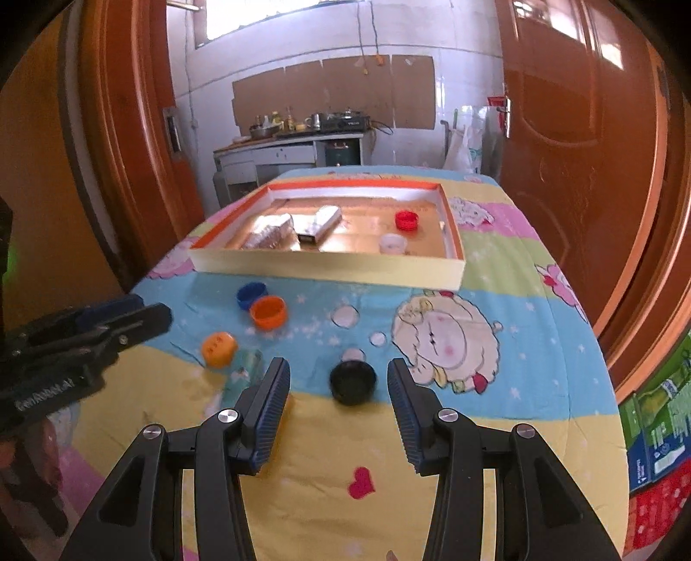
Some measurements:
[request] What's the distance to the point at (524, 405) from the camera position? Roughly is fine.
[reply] Around 14 centimeters.
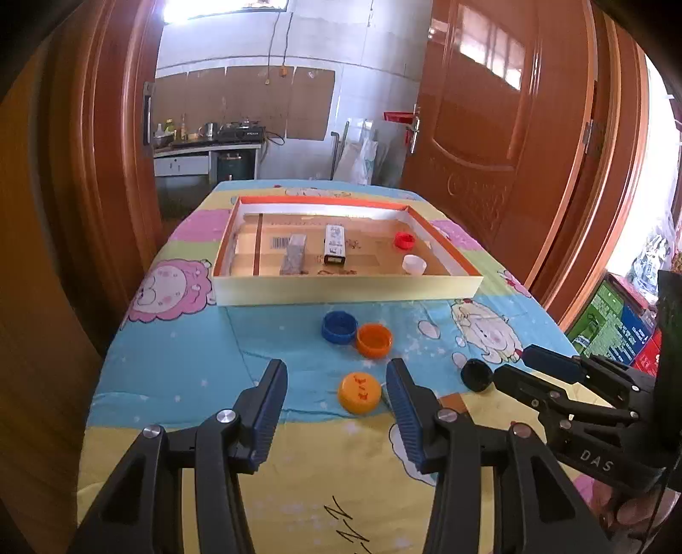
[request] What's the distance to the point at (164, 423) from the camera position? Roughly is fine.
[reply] Around 13 centimeters.
